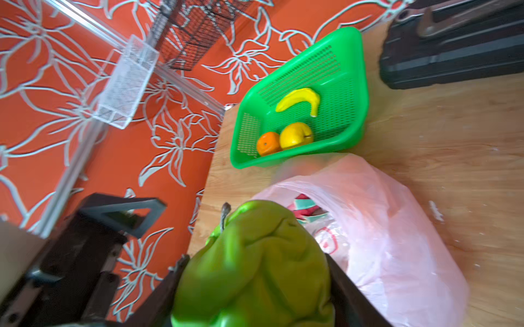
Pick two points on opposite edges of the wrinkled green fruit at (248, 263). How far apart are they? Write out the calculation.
True size ≈ 5.8 cm
Opposite edges: (187, 263), (328, 263)
Apparent size = 328 − 187 = 141 px
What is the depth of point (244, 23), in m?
0.550
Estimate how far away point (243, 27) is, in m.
0.560
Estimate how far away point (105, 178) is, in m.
0.617
